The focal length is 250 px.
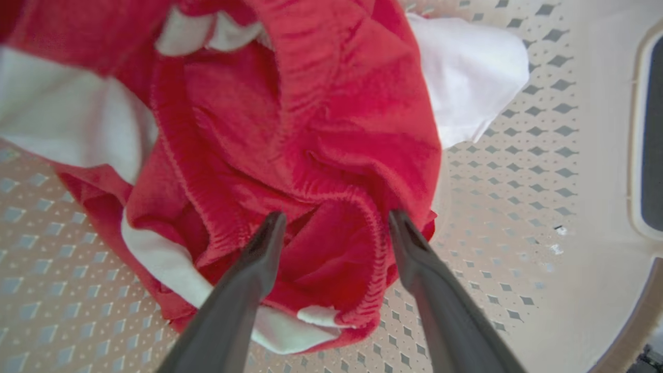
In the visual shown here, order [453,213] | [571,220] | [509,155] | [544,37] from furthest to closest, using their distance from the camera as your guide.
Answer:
[453,213] → [509,155] → [571,220] → [544,37]

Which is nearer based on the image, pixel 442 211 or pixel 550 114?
pixel 550 114

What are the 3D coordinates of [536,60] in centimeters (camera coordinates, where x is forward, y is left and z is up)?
(12.5, -10.5, 7.0)

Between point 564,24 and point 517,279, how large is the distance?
14.0cm

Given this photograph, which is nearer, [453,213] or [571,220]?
[571,220]

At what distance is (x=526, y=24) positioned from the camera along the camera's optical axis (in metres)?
0.118

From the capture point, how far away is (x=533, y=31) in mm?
118

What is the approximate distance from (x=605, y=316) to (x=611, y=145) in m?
0.088

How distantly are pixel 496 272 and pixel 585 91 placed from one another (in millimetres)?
114

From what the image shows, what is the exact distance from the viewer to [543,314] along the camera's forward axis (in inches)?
5.50

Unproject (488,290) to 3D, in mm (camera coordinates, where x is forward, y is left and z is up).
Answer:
(163, -103, -62)

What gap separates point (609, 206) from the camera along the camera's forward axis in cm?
12.3

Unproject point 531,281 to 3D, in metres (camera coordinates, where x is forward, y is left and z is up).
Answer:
(0.151, -0.123, -0.052)

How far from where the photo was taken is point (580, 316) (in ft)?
0.426

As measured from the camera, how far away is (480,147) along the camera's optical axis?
17.5 cm

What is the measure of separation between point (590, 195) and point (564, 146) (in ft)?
0.095

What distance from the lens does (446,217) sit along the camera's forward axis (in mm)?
206

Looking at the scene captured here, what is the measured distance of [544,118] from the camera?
13.5 cm

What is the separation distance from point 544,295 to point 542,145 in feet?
0.288

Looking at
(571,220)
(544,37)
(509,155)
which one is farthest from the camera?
(509,155)

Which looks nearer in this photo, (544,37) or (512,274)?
(544,37)

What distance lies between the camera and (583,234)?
135 millimetres

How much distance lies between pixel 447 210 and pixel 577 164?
0.295 feet
